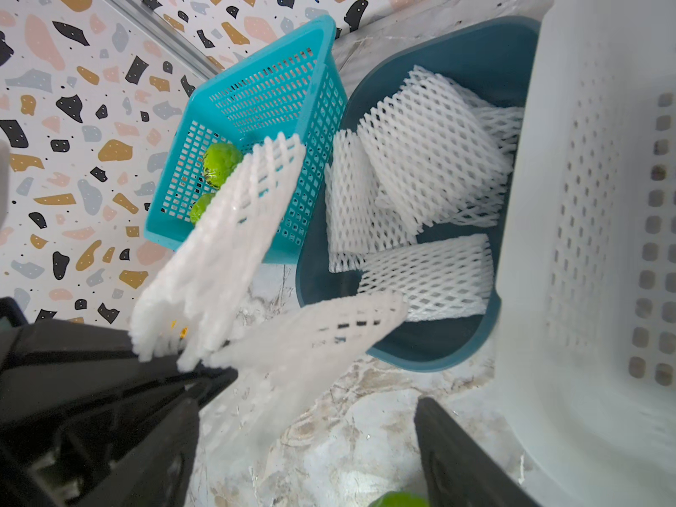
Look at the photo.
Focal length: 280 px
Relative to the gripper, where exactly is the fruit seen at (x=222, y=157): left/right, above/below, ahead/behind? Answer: 5.6 inches left, 0.4 inches up, 16.1 inches forward
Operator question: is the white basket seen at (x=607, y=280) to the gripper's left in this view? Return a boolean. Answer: False
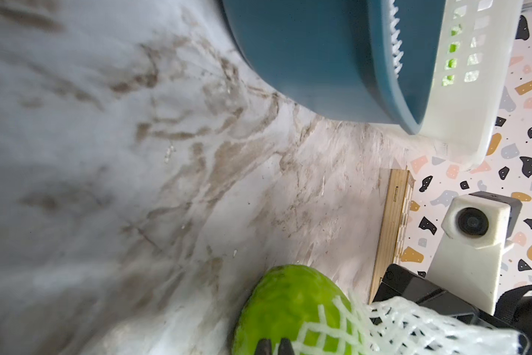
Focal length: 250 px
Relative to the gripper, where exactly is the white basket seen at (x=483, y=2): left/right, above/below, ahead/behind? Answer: 5.1 inches right, 5.0 inches up, 5.3 inches forward
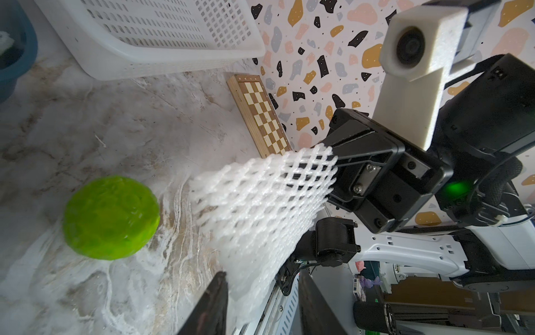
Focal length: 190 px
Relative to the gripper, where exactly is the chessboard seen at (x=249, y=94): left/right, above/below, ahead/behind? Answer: 1.4 inches left, 1.7 inches up, 16.4 inches forward
